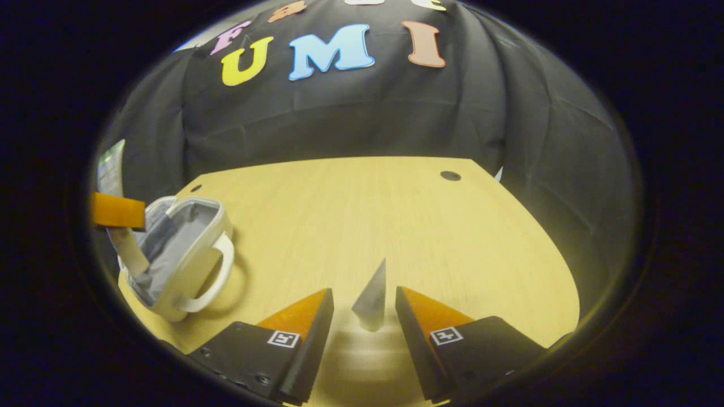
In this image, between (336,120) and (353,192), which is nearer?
(353,192)

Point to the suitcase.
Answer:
[181, 254]

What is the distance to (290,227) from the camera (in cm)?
30.1

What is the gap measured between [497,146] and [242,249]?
0.905m

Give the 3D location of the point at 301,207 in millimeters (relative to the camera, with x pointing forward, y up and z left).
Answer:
(348, 3, 124)

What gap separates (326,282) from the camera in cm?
21.1

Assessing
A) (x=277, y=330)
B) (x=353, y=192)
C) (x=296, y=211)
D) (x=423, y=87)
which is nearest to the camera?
(x=277, y=330)

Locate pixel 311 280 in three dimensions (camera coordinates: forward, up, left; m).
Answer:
(0.214, -0.108, 0.067)

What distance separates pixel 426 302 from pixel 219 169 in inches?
41.99

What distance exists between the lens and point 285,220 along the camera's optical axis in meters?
0.317

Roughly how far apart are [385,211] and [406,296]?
212mm

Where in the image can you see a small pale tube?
(370, 297)

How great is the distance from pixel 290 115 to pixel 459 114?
0.655m

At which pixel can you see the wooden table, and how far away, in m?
(396,214), 0.311 m

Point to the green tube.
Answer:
(110, 167)

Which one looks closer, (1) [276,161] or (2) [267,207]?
(2) [267,207]

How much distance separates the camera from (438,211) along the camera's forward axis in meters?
0.309

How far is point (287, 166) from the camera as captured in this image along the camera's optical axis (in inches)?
21.15

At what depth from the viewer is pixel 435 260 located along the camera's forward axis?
8.85 inches

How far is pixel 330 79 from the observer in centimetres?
49.4

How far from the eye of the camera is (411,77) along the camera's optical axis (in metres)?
0.464
